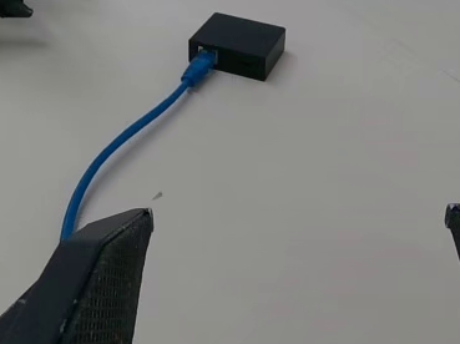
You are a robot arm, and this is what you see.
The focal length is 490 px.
(1) From the camera, how far is the small black box near (248, 46)?
A) 5.4 cm B) 17.8 cm C) 32.1 cm D) 9.8 cm
Solution: C
(2) Ignore everything else; how wide is the small black box near (248, 46)?
A) 5.9 cm B) 16.3 cm C) 9.8 cm
Solution: A
